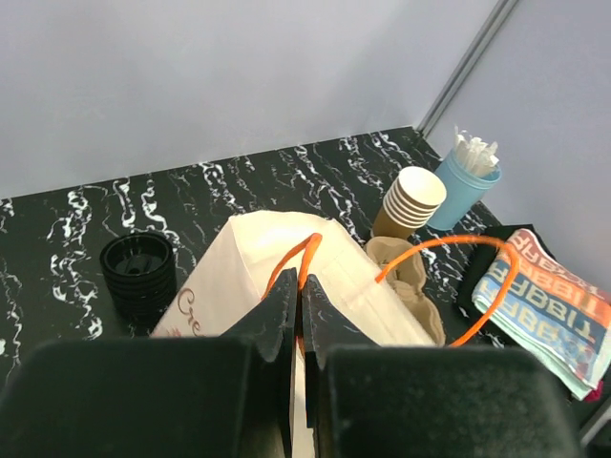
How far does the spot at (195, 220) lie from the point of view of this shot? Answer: 65.2 cm
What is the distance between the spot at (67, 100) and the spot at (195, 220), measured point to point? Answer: 25.5 cm
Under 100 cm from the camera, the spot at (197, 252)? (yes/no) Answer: yes
